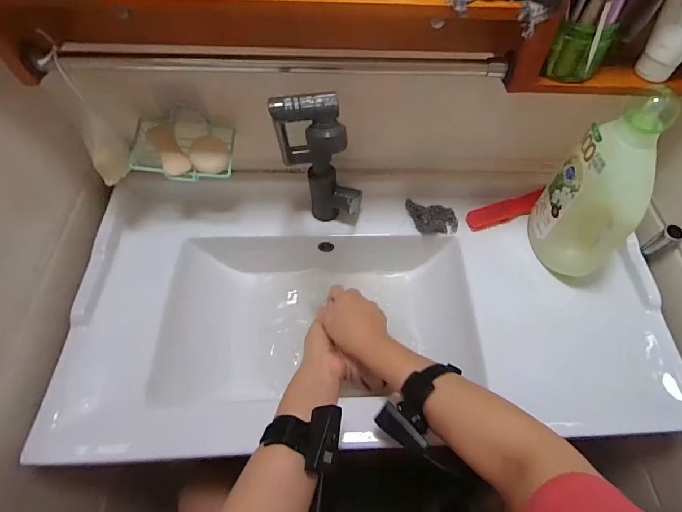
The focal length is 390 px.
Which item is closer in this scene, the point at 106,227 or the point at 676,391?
the point at 676,391

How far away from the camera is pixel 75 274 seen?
0.657m

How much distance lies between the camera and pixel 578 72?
44.2cm

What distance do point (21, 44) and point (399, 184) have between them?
1.836 ft

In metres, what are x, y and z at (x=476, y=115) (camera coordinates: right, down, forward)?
(0.257, -0.265, 0.716)

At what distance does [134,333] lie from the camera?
0.640 metres

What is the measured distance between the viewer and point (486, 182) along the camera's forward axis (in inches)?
30.09

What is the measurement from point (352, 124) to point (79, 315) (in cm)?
52.4

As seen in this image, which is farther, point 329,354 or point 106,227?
point 106,227

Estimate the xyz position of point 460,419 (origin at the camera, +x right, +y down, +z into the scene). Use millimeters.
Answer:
(127, 171, 400)

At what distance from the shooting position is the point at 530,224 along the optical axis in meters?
0.688

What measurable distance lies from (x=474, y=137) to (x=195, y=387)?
657 millimetres

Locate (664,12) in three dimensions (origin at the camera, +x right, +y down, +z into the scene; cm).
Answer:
(38.3, -28.7, 42.3)

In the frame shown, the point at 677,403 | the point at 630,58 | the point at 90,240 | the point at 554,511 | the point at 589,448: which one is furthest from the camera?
the point at 589,448

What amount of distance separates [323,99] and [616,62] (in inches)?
15.31

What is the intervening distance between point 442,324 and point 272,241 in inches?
14.43

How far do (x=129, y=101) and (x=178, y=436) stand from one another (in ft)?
1.660

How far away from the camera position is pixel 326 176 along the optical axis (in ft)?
2.136

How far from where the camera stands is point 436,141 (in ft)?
2.439

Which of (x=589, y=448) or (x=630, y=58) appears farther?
(x=589, y=448)

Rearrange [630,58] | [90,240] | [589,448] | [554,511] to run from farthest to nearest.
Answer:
[589,448]
[90,240]
[630,58]
[554,511]

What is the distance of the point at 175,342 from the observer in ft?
2.064

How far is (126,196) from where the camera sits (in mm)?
721
